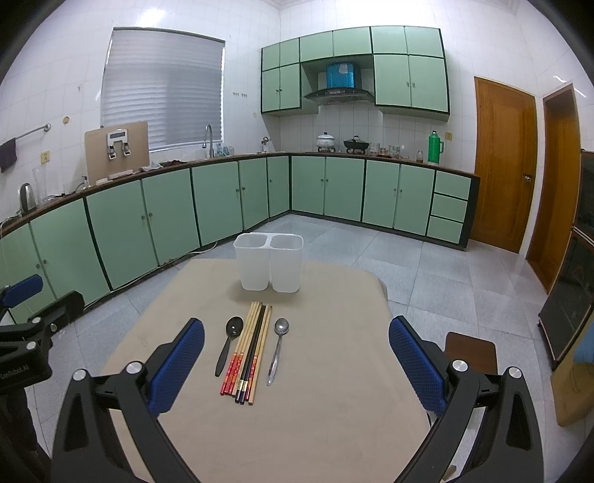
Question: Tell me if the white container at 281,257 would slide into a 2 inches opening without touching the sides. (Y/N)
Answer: N

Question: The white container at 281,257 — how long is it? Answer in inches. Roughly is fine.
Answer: 5 inches

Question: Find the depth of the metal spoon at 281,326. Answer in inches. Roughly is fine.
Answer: 16 inches

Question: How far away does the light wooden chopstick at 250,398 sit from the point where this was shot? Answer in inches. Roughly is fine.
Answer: 11 inches

